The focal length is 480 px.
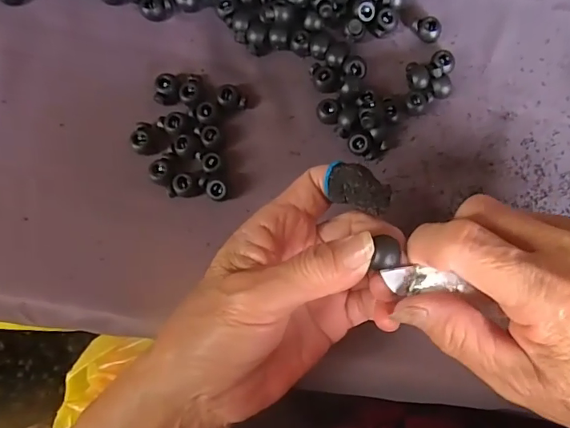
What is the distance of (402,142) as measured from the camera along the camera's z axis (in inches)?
12.14

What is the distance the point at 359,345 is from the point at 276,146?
13.8 centimetres

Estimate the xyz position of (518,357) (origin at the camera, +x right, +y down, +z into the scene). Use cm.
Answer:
(8.9, 5.4, 16.6)

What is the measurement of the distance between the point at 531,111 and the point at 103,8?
294mm

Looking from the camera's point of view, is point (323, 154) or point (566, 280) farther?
point (323, 154)

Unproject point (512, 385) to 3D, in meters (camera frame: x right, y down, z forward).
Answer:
(0.088, 0.066, 0.168)

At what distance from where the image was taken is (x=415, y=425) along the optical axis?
0.279 metres

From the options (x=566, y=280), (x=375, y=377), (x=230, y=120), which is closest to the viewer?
(x=566, y=280)

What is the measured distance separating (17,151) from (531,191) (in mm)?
328

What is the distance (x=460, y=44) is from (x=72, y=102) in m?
0.259

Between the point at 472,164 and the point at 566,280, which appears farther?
the point at 472,164

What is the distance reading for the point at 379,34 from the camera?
1.066ft

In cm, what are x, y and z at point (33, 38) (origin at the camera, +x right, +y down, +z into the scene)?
(-16.2, -11.4, 36.2)

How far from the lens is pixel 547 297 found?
149 millimetres

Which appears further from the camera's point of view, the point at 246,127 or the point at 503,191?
the point at 246,127

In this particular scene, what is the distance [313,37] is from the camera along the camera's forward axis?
1.051 ft

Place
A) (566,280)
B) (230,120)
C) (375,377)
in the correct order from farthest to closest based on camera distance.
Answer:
(230,120)
(375,377)
(566,280)

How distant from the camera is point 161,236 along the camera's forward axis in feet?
1.029

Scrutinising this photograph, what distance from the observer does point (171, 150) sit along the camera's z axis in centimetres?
31.7

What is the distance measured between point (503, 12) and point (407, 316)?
0.823 ft

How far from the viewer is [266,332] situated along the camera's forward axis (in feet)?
0.657

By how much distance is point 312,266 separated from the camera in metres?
0.194

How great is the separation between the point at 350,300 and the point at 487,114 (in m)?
0.167
